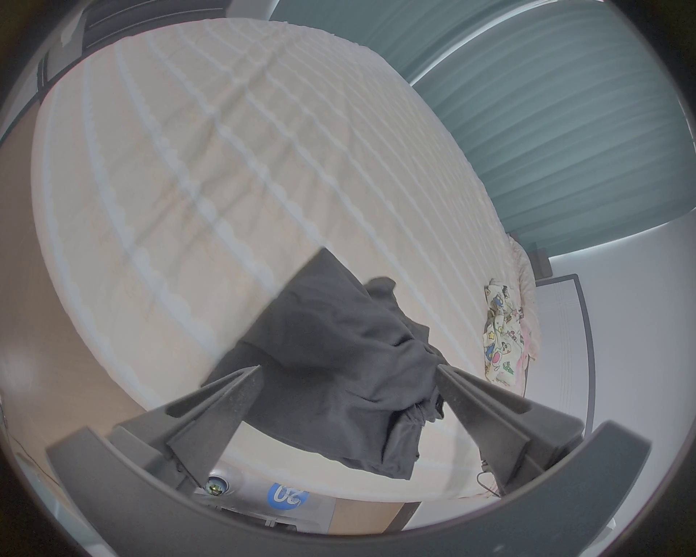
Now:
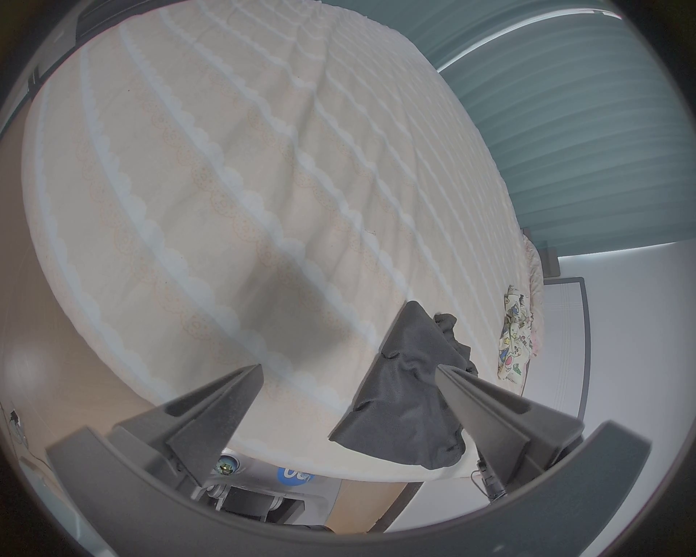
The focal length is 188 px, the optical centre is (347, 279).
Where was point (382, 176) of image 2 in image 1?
[302, 143]
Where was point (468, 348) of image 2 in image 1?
[425, 328]
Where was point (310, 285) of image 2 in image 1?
[200, 217]
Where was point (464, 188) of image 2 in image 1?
[419, 171]
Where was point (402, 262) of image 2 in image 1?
[316, 214]
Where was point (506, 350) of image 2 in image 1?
[491, 346]
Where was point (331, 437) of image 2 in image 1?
hidden
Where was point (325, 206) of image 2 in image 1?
[232, 159]
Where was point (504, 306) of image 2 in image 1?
[485, 298]
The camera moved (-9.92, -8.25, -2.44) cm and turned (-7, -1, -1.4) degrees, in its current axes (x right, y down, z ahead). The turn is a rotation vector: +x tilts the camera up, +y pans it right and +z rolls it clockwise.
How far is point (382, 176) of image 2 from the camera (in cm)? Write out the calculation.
In image 1: (302, 143)
Lens distortion: too large to triangulate
Depth ≈ 22.5 cm
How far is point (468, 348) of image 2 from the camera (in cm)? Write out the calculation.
In image 1: (425, 328)
Lens distortion: too large to triangulate
Depth ≈ 30.0 cm
